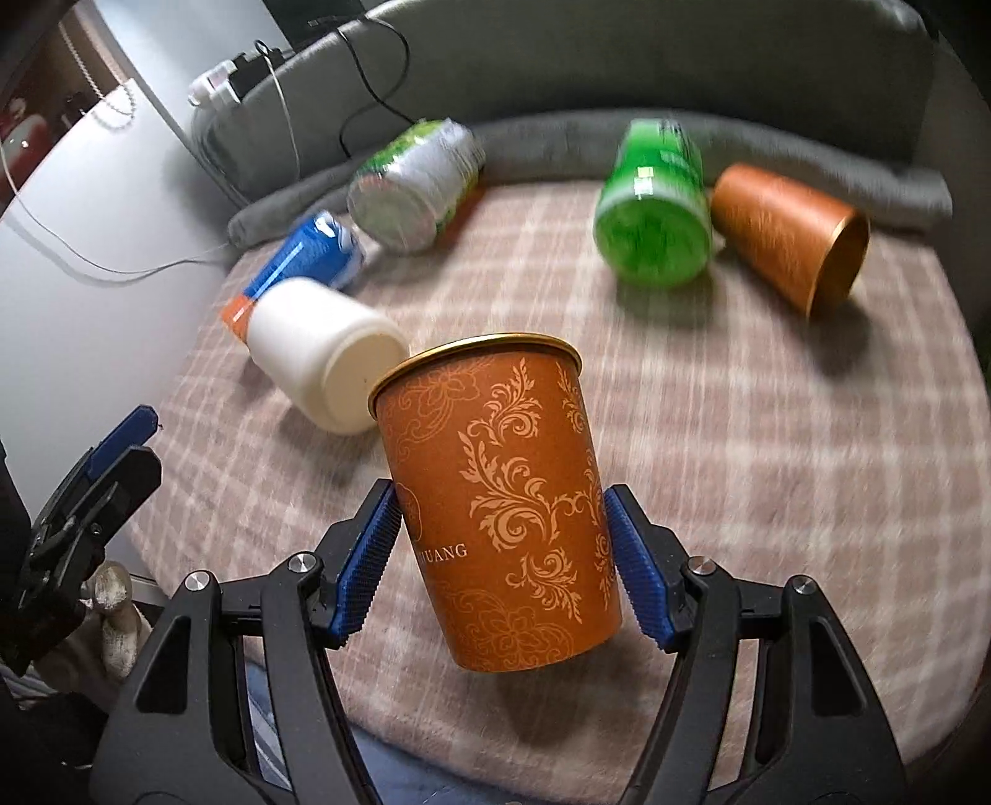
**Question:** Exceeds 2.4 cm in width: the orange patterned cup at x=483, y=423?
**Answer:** Yes

